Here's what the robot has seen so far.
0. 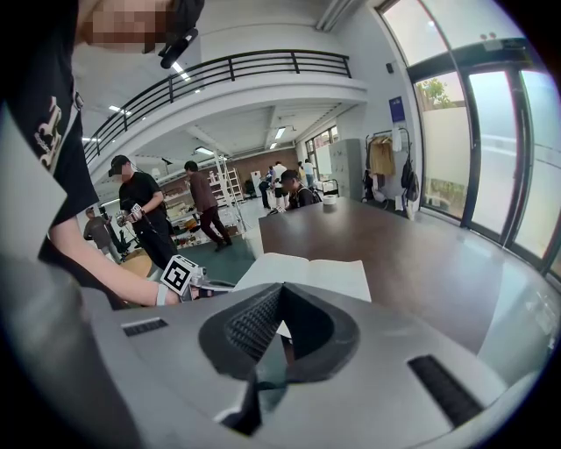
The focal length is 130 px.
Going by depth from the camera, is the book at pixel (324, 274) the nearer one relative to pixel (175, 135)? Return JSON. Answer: {"result": true}
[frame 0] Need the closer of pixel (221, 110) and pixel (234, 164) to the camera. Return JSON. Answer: {"result": "pixel (221, 110)"}
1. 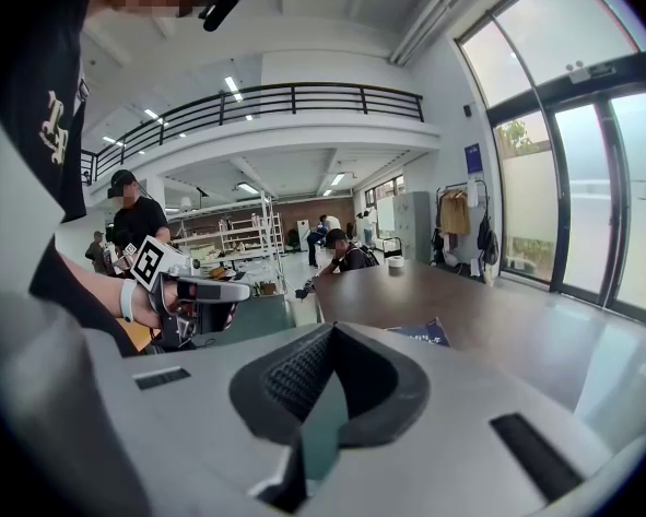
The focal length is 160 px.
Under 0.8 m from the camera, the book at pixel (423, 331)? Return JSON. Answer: {"result": true}
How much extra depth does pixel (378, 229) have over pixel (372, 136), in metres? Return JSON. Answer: {"result_m": 3.23}
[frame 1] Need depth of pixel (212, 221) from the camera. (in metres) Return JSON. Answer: {"result_m": 4.31}
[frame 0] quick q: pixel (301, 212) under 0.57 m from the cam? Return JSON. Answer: {"result": false}
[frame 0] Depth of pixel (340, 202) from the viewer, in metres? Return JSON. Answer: {"result_m": 1.06}
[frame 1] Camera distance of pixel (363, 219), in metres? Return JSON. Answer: {"result_m": 5.05}
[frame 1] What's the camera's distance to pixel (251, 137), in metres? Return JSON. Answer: {"result_m": 2.08}
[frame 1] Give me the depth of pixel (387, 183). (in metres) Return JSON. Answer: {"result_m": 4.90}
